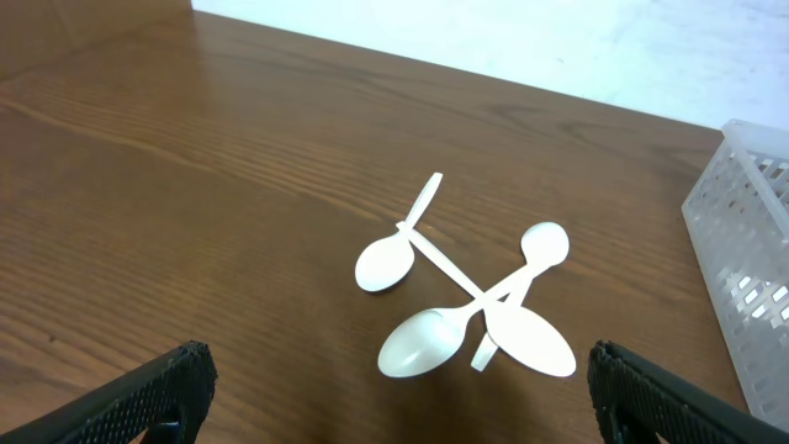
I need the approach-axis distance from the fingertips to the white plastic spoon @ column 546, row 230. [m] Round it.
The along-axis distance from the fingertips to the white plastic spoon @ column 546, row 230 works out to 0.24 m.
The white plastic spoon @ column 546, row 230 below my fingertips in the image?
No.
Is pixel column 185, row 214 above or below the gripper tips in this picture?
In the picture, pixel column 185, row 214 is above the gripper tips.
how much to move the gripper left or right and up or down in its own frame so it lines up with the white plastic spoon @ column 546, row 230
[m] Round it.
The sideways and vertical offset from the gripper's axis to the white plastic spoon @ column 546, row 230 is 0.13 m right and 0.09 m down.
